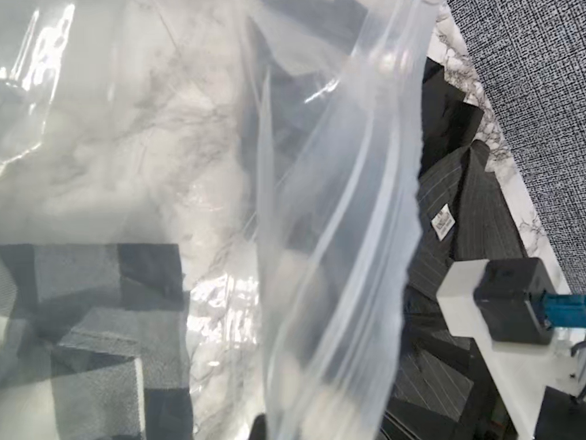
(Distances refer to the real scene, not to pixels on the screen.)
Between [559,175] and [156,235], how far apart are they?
0.587 meters

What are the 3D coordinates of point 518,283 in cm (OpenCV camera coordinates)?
(10.5, 2.8, 19.0)

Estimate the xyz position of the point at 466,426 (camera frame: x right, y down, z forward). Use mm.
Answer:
(99, 111, 231)

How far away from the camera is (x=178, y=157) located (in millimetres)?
252

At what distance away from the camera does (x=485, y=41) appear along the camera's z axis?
56.2 centimetres

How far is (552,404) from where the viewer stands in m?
0.215

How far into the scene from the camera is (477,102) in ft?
1.655

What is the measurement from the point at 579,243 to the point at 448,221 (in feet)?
1.061

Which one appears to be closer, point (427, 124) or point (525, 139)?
point (427, 124)

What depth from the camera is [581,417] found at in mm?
209

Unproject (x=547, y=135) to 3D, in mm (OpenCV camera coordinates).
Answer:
(357, -113, 571)

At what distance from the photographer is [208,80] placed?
0.273 m

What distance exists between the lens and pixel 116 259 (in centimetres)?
21.9

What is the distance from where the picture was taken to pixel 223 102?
0.277 m

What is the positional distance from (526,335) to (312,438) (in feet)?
0.487

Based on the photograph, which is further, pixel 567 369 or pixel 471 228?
pixel 471 228

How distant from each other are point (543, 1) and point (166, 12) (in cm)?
47.7

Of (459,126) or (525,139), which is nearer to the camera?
(459,126)

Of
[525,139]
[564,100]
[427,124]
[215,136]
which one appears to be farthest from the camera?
[525,139]

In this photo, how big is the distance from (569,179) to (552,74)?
0.468ft

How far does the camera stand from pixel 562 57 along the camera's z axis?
515 millimetres

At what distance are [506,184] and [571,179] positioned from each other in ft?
0.451

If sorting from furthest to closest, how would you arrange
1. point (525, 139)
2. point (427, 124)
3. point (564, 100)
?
point (525, 139) → point (564, 100) → point (427, 124)
